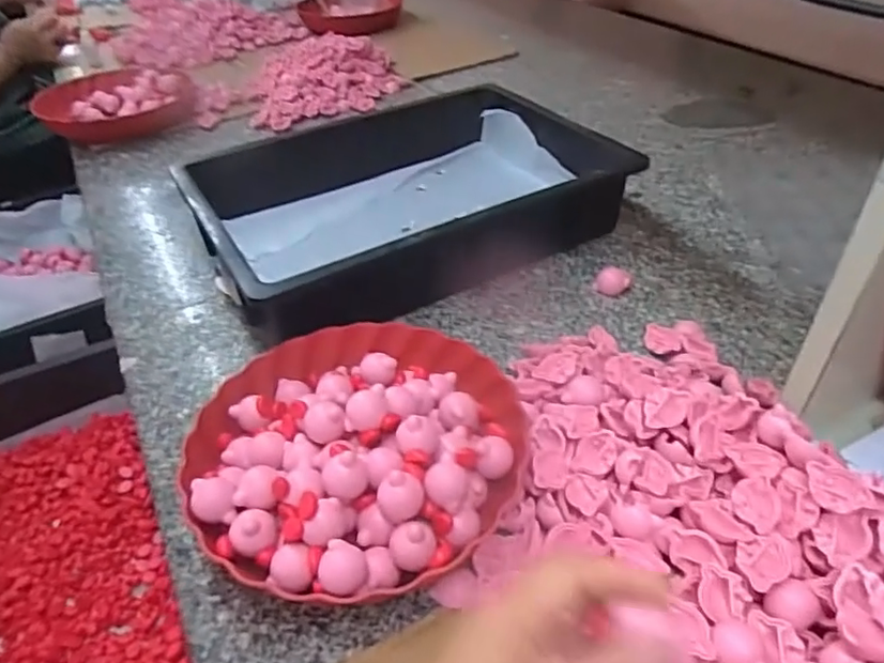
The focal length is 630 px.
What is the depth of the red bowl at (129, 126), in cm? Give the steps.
Endpoints: (32, 114), (196, 88)
Actual span ≈ 27.9 cm
Apparent span = √((196 - 32)² + (114 - 88)²) = 166 px
Distance = focal length · actual span / apparent span = 630 · 27.9 / 166 = 105.9 cm
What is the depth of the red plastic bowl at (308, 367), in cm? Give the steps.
Endpoints: (180, 462), (525, 462)
Actual span ≈ 25.4 cm
Apparent span = 525 - 180 = 345 px
Distance = focal length · actual span / apparent span = 630 · 25.4 / 345 = 46.4 cm
